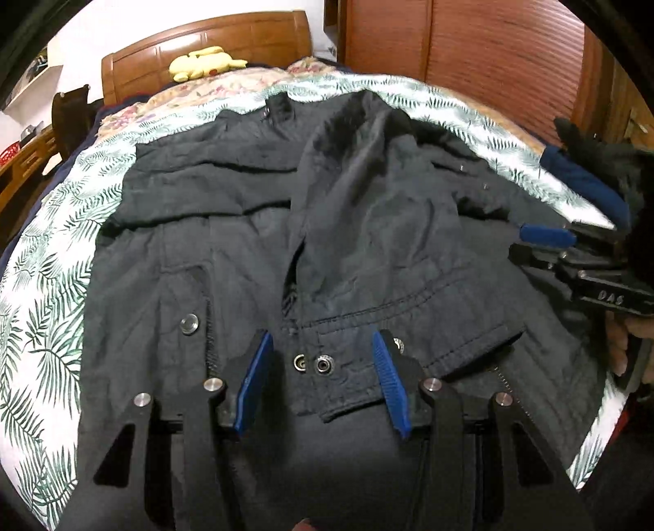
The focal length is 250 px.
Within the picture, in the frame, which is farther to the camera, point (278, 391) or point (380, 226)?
point (380, 226)

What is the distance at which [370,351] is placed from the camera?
120mm

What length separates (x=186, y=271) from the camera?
0.167 m

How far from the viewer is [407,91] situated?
1.758 ft

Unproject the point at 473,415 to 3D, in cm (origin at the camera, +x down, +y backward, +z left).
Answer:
(4.8, -6.3, -5.0)

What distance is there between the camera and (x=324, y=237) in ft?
0.508

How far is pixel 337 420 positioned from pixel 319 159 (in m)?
0.211

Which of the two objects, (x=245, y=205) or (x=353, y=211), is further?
(x=245, y=205)

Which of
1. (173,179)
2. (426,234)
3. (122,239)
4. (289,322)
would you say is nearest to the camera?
(289,322)

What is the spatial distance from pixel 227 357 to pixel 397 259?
0.370 feet

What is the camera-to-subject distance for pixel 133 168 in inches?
10.10

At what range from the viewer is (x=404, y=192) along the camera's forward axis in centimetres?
19.0

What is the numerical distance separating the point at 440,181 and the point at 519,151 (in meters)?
0.403

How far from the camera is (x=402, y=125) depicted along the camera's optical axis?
25.1 centimetres

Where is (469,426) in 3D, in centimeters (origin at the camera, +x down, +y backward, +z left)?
(5.2, -6.1, -4.8)

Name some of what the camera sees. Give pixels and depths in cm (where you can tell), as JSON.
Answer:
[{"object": "slatted wooden wardrobe", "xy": [491, 61]}, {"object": "large black jacket", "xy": [229, 245], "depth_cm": 18.3}]

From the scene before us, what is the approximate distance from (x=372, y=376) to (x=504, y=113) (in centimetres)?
93.8

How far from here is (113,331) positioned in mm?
130
